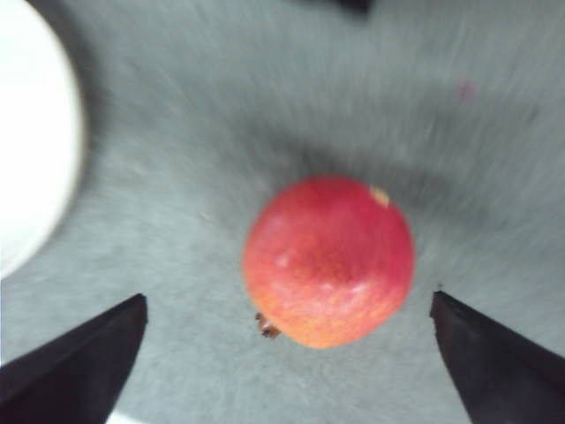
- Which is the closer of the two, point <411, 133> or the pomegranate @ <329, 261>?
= pomegranate @ <329, 261>
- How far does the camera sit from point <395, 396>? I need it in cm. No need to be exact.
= 23
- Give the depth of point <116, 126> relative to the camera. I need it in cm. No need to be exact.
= 25
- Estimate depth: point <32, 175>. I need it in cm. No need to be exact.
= 25
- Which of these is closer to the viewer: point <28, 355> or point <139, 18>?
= point <28, 355>
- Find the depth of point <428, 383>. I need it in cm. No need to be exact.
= 22
